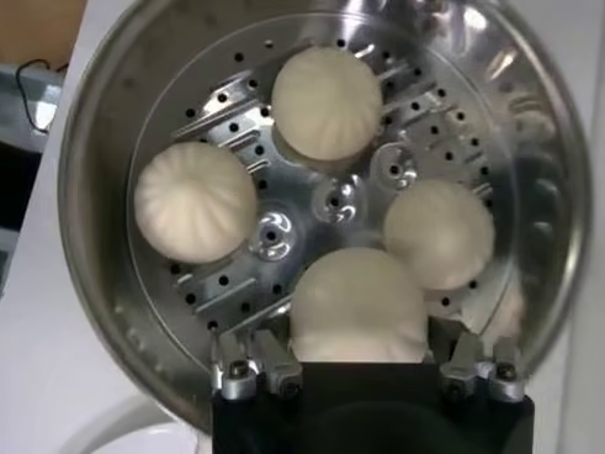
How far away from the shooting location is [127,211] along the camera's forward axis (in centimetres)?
27.3

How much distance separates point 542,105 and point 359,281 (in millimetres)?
156

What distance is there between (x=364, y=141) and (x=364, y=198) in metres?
0.041

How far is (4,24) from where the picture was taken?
1.185m

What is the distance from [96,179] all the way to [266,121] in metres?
0.116

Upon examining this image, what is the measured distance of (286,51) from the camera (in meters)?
0.297

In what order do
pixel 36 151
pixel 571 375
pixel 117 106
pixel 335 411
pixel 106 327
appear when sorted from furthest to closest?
1. pixel 36 151
2. pixel 571 375
3. pixel 117 106
4. pixel 106 327
5. pixel 335 411

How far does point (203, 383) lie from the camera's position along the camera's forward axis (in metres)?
0.248

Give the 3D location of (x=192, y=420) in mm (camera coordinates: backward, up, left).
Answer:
(-207, -96, 54)

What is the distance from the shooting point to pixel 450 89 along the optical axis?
0.295 m

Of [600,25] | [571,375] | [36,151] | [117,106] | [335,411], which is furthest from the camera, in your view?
[36,151]

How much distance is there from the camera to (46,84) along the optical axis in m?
0.996

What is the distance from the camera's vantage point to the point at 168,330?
270mm

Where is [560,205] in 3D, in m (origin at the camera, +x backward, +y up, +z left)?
(-0.235, 0.013, -0.157)

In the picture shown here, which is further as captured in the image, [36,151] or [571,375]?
[36,151]

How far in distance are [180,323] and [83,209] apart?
96 millimetres

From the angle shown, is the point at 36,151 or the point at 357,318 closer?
the point at 357,318

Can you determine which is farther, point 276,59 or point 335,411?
point 276,59

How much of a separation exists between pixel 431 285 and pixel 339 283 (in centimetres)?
7.5

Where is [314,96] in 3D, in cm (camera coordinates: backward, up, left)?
(-26.2, 8.3, -0.8)

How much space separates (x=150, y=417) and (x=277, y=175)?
0.284 m

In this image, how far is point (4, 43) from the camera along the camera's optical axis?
1180mm

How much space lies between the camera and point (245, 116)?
0.292 metres
